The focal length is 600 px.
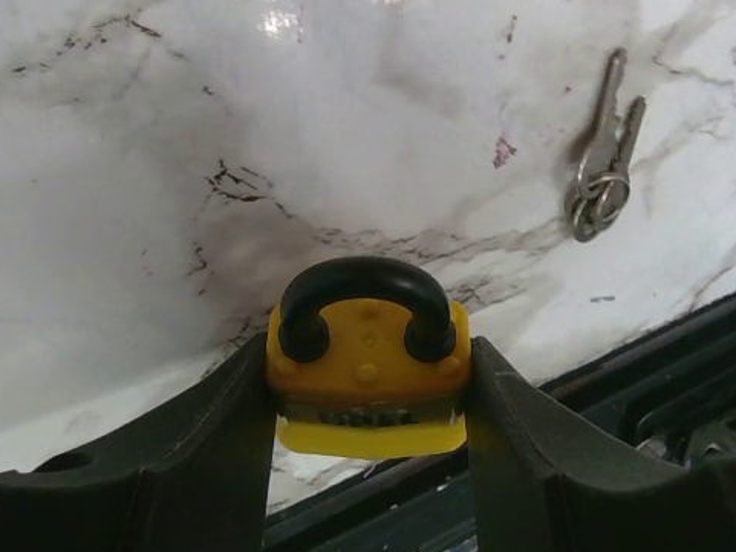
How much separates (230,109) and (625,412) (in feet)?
0.759

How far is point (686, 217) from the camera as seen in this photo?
0.205m

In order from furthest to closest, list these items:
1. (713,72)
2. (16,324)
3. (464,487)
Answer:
(464,487), (713,72), (16,324)

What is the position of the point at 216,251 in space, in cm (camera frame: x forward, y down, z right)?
(13.7, -0.6, -3.4)

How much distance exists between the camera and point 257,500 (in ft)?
0.386

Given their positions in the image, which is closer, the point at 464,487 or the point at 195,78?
the point at 195,78

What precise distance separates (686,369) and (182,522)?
0.261 metres

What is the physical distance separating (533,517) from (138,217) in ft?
0.316

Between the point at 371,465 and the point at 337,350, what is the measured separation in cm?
10.2

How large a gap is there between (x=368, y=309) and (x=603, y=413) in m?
0.178

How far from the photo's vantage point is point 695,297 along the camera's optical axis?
0.788ft

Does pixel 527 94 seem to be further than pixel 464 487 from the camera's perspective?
No

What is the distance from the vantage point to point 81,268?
0.416 ft

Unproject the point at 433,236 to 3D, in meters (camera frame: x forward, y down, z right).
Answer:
(0.162, -0.011, 0.018)

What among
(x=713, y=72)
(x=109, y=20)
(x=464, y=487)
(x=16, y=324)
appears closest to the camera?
(x=109, y=20)

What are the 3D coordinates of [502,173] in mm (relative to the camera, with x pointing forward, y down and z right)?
(159, -27, 36)

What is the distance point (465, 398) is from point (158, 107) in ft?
0.277

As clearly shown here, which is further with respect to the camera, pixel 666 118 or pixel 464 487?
pixel 464 487

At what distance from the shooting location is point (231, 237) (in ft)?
0.449

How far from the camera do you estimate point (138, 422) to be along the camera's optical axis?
93mm

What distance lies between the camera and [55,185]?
0.115m

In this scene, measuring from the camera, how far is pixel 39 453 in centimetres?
15.0

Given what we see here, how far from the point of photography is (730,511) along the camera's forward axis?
33 mm
